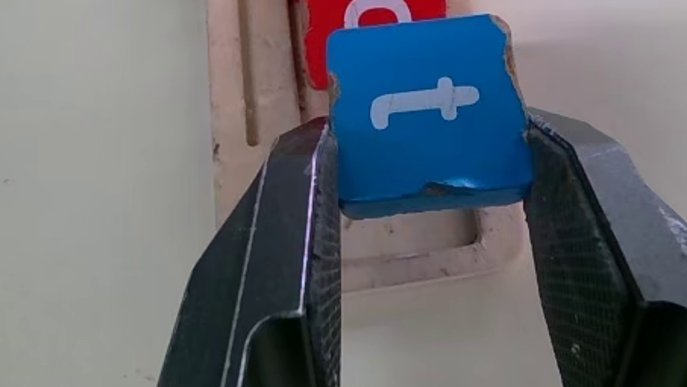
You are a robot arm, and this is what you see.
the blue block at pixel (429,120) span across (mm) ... 30
